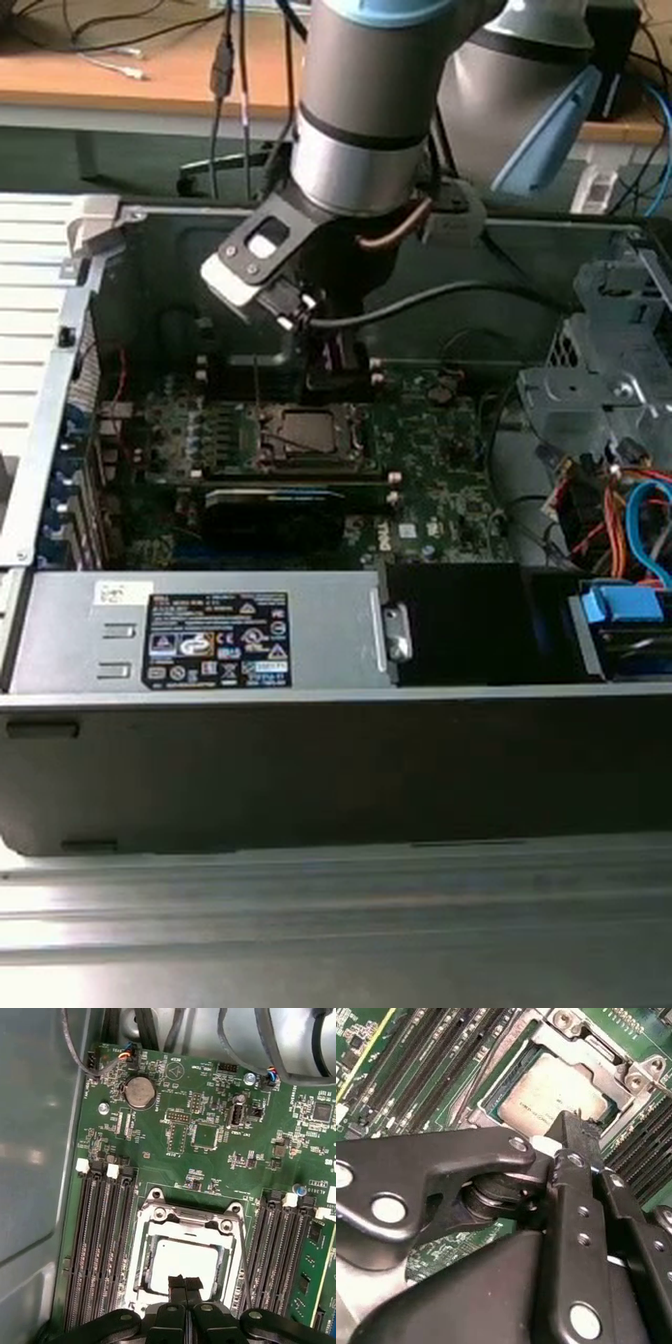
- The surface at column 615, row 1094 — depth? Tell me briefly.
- 17.7 cm from the camera.
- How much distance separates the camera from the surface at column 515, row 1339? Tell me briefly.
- Around 6.4 cm.
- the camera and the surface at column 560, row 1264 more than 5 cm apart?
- yes
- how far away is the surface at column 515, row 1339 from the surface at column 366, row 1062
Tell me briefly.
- Looks like 15.1 cm.
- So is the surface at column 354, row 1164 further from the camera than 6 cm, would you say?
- yes
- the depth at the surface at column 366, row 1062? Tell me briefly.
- That's 17.6 cm.
